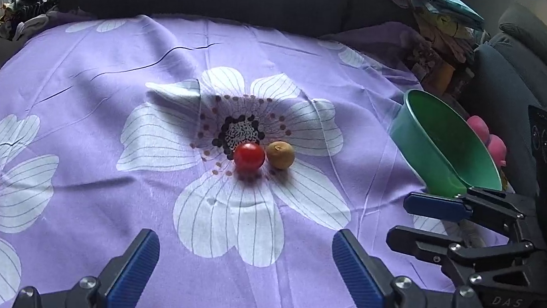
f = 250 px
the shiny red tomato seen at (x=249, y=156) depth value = 21.7 centimeters
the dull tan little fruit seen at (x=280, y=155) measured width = 2.6 centimeters
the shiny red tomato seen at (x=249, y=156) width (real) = 2.9 centimeters
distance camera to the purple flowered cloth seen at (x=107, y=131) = 20.1 centimeters
